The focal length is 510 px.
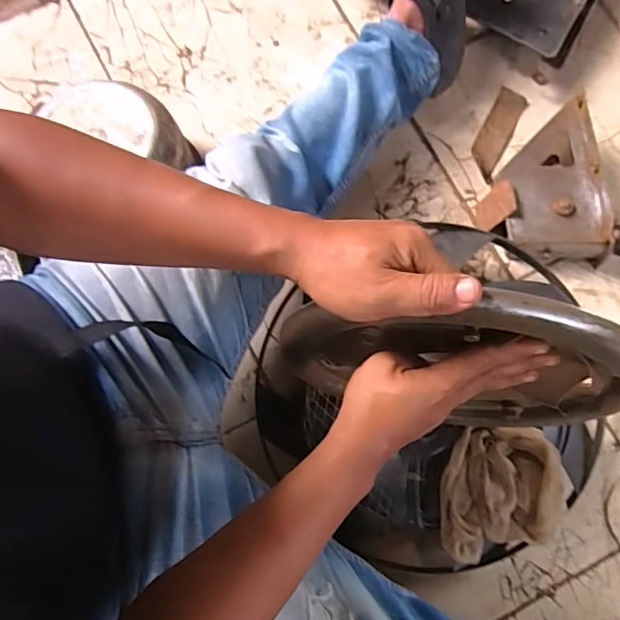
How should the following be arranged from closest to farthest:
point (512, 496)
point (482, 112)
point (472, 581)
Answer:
point (512, 496) < point (472, 581) < point (482, 112)

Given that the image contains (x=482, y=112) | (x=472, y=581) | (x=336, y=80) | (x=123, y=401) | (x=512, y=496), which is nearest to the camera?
(x=123, y=401)

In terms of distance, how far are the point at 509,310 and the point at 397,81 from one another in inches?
21.79

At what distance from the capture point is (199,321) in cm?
54.2

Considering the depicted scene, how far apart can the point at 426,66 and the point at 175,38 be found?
0.41 meters

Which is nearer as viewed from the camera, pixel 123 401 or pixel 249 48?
pixel 123 401

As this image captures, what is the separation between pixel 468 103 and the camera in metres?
0.88

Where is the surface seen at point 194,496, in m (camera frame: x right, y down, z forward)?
(-0.107, 0.176, 0.461)

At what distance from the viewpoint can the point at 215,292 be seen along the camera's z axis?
0.56m

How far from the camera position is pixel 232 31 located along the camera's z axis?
0.92m

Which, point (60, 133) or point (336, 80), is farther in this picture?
point (336, 80)

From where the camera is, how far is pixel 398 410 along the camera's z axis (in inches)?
13.77

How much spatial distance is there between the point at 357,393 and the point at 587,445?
1.496 feet

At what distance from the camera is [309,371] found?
19.73 inches

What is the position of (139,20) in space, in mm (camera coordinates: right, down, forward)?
(-270, -453, 922)

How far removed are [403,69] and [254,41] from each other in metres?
0.27

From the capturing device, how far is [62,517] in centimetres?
31.1

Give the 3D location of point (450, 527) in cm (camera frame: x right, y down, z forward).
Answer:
(16.4, 25.5, 55.4)

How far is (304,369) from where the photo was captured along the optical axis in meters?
0.50

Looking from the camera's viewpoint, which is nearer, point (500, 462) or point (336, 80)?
point (500, 462)

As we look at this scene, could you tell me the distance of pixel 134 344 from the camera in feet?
1.60

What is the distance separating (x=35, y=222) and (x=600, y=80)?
2.894 ft

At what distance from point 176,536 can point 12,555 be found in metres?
0.18
